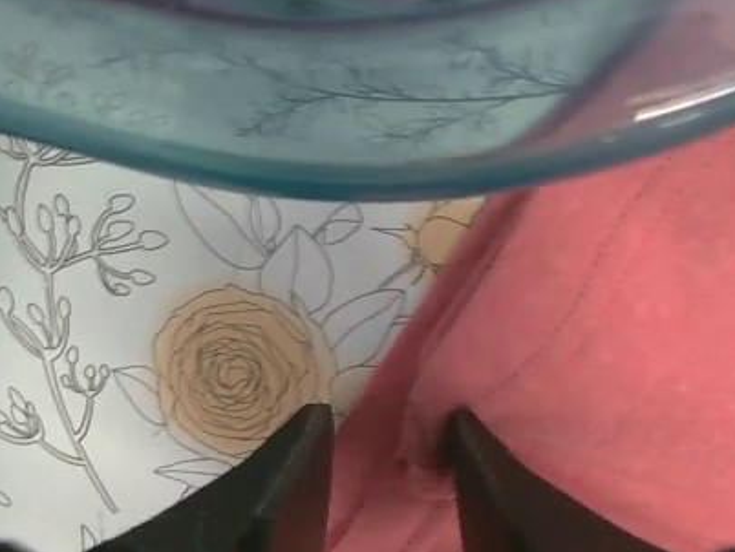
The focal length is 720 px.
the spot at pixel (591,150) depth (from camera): 0.138 m
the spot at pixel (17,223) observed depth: 0.155 m
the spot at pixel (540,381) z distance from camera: 0.147 m
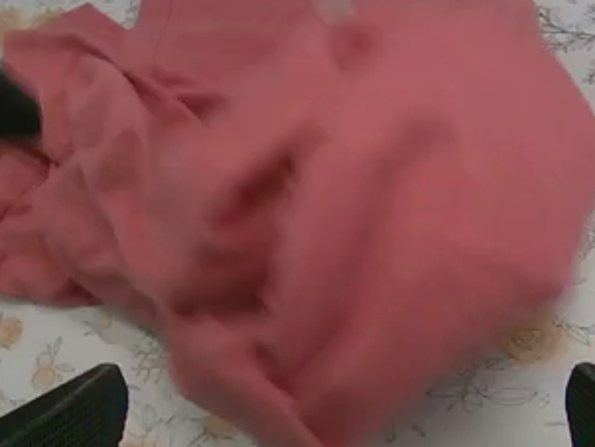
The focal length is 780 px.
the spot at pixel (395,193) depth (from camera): 0.259 m
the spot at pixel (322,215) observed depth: 0.251 m
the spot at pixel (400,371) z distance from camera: 0.255 m
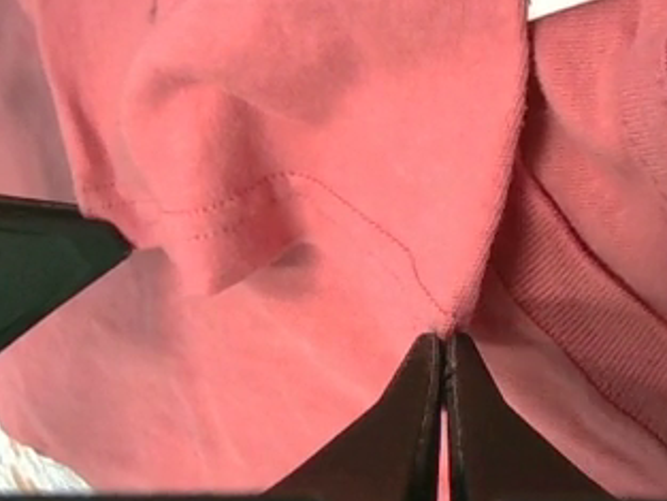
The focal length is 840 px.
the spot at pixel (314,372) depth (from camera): 0.226 m
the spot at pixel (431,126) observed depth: 0.150 m
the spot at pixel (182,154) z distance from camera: 0.190 m
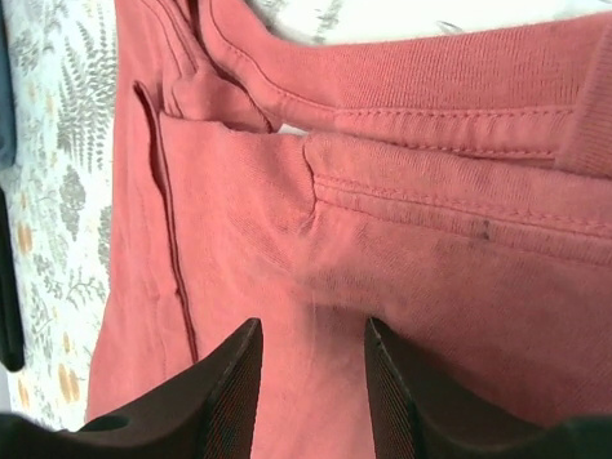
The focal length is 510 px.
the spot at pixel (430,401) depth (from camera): 0.082 m
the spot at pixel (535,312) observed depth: 0.111 m
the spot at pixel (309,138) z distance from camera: 0.160 m
